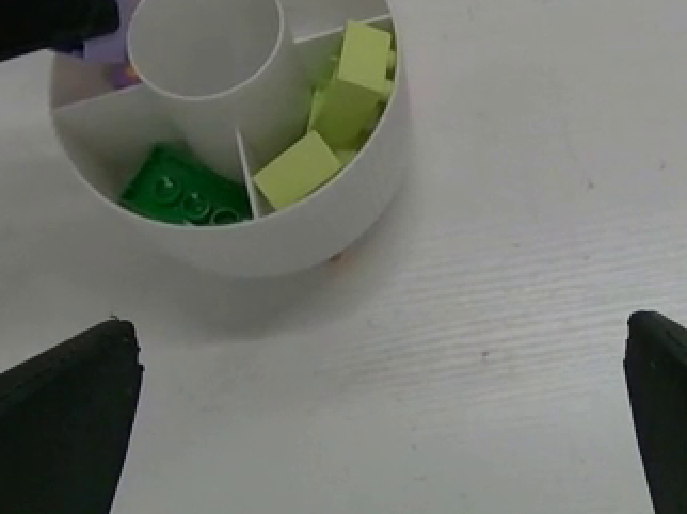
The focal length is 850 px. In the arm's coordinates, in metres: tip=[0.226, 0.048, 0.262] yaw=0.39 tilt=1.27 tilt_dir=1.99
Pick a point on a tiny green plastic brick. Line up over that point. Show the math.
Tiny green plastic brick: pixel (308, 165)
Where the gripper would land: (450, 481)
Offset right in the picture: about -0.048 m
Offset up in the picture: about 0.110 m
Picture right, in the arm's axes = (cos(yaw), sin(yaw)) = (cos(0.39), sin(0.39)) = (0.925, 0.380)
Picture up, in the arm's axes = (-sin(yaw), cos(yaw)) = (-0.380, 0.925)
Move = offset right * picture right + offset up * picture up = -0.048 * (0.925, 0.380) + 0.110 * (-0.380, 0.925) = (-0.086, 0.084) m
New position = tip + move = (0.226, 0.048) + (-0.086, 0.084) = (0.140, 0.132) m
Distance to move = sqrt((-0.086)^2 + 0.084^2) = 0.120 m
Already lined up (within 0.02 m)? 0.120 >= 0.02, so no
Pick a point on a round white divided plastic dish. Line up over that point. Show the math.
Round white divided plastic dish: pixel (246, 7)
Where the gripper would land: (450, 481)
Offset right in the picture: about -0.073 m
Offset up in the picture: about 0.177 m
Picture right, in the arm's axes = (cos(yaw), sin(yaw)) = (cos(0.39), sin(0.39)) = (0.925, 0.380)
Picture up, in the arm's axes = (-sin(yaw), cos(yaw)) = (-0.380, 0.925)
Move = offset right * picture right + offset up * picture up = -0.073 * (0.925, 0.380) + 0.177 * (-0.380, 0.925) = (-0.135, 0.136) m
New position = tip + move = (0.226, 0.048) + (-0.135, 0.136) = (0.091, 0.184) m
Distance to move = sqrt((-0.135)^2 + 0.136^2) = 0.192 m
Already lined up (within 0.02 m)? 0.192 >= 0.02, so no
